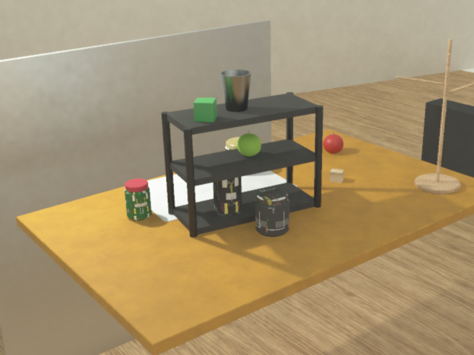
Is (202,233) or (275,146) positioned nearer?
(202,233)

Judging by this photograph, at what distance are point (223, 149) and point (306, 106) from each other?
0.924 m

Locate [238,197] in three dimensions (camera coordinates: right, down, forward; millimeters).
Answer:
(5, 52, 1749)

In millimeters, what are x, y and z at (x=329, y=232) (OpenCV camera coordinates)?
(229, 137, 1694)

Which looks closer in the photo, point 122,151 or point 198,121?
point 198,121

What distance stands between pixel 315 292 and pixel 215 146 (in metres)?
0.803

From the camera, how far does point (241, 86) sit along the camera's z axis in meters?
1.672

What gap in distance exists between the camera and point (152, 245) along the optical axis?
165.7 centimetres

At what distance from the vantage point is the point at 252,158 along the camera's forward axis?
1767 millimetres

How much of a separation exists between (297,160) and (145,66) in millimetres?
803

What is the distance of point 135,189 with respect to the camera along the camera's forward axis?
1750 millimetres

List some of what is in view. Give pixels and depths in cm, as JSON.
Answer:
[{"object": "jar", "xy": [272, 212], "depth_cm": 164.9}, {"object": "cup", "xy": [235, 89], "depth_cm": 167.2}]

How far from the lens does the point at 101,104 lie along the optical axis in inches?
89.06

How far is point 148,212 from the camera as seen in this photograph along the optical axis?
5.864 ft

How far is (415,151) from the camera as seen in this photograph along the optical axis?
4.500 metres

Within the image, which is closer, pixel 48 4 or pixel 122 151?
pixel 122 151

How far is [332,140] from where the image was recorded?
218.4 cm

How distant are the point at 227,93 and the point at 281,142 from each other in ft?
0.877
